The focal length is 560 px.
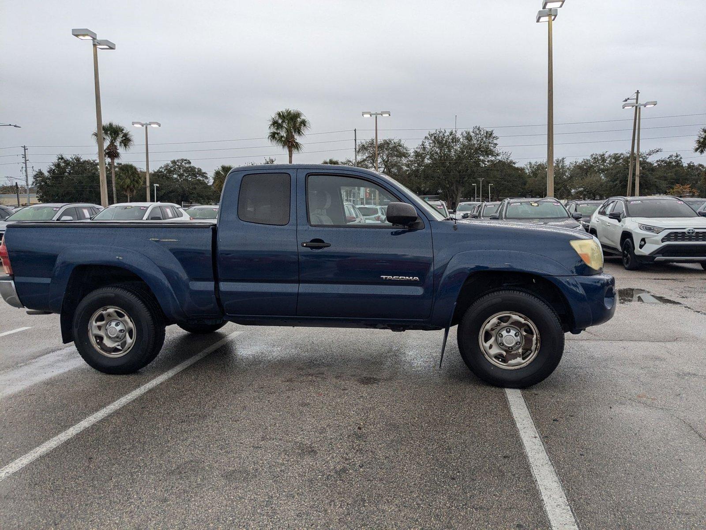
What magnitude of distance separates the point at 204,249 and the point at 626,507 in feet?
12.2

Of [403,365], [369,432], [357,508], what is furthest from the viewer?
[403,365]

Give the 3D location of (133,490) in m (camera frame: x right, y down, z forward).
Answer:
(-1.23, 1.26, 3.12)

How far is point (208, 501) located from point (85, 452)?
1.15m

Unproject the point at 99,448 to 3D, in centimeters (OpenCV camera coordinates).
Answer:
(-167, 121, 368)

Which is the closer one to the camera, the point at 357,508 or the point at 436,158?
the point at 357,508

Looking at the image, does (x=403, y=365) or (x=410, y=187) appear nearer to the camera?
(x=403, y=365)

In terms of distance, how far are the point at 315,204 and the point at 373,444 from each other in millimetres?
2234

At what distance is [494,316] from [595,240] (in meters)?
1.18

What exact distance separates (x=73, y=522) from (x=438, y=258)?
317 cm

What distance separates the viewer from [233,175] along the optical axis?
522cm

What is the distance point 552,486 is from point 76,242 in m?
4.42

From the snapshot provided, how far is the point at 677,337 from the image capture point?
6629 mm

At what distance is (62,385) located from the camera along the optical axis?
5.01m

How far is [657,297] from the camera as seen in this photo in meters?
9.45

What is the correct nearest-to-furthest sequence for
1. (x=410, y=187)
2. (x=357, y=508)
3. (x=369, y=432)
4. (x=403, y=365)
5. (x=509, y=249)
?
(x=357, y=508) < (x=369, y=432) < (x=509, y=249) < (x=403, y=365) < (x=410, y=187)

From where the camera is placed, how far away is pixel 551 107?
63.6ft

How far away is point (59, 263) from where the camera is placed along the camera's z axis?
5105 mm

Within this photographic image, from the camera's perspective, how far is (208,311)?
5.11 meters

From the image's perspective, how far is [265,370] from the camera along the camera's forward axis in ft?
17.8

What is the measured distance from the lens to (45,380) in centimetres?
515

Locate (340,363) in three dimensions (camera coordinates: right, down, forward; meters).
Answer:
(-0.12, 1.00, 5.68)

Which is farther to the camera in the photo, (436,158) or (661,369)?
(436,158)
